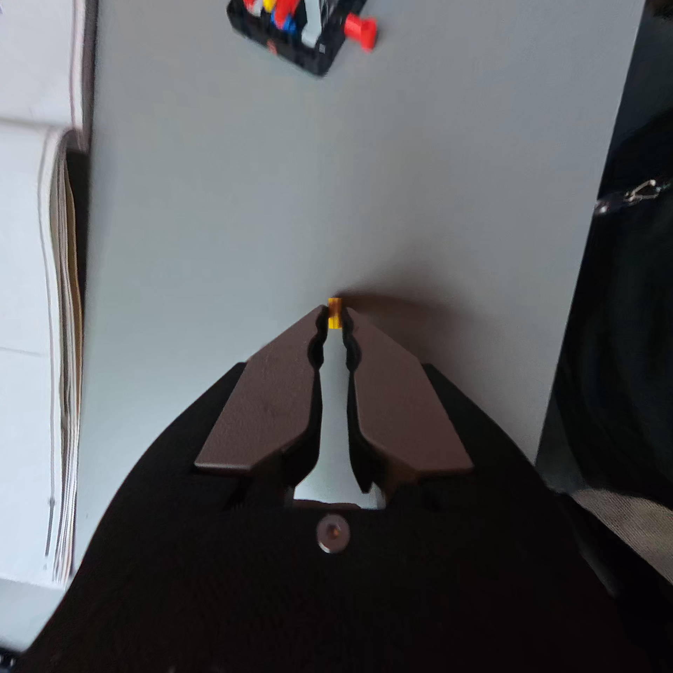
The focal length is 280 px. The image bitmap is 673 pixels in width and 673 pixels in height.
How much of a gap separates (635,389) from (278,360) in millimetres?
242

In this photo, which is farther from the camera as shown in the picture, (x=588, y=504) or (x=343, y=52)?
(x=588, y=504)

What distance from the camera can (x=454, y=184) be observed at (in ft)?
0.495

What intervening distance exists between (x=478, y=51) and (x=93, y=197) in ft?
0.735

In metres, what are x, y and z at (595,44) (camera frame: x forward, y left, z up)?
(0.143, -0.131, 0.148)

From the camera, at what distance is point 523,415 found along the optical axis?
154mm

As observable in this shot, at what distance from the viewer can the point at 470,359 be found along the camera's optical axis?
154mm

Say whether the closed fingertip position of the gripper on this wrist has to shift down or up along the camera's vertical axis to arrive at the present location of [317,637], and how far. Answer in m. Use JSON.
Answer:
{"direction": "down", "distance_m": 0.057}

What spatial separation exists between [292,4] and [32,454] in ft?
0.904

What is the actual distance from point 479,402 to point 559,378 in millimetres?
146

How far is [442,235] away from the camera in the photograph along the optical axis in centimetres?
15.3

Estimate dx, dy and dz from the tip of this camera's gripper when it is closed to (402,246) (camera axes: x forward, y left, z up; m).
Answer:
(0.002, -0.036, 0.034)

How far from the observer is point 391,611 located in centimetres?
4.1

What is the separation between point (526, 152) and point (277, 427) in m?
0.182

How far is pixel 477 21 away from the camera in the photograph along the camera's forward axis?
0.478 ft

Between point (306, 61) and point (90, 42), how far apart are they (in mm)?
123

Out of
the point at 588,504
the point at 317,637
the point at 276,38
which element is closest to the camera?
the point at 317,637

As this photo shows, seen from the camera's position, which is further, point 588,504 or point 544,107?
point 588,504

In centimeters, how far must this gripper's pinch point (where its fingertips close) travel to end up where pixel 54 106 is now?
19.1

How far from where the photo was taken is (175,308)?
0.162 meters

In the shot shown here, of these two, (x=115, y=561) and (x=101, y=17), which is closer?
(x=115, y=561)

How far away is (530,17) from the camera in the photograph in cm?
14.4

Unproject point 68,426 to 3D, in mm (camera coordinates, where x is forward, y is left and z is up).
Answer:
(167, 158, -53)

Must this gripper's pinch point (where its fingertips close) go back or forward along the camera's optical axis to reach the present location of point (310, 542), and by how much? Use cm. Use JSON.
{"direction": "back", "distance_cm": 10.4}

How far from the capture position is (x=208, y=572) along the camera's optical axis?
0.045 metres

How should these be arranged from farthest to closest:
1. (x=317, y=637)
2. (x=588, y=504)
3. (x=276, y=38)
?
(x=588, y=504), (x=276, y=38), (x=317, y=637)

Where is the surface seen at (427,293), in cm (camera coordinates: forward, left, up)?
(15.4, -5.0, 2.3)
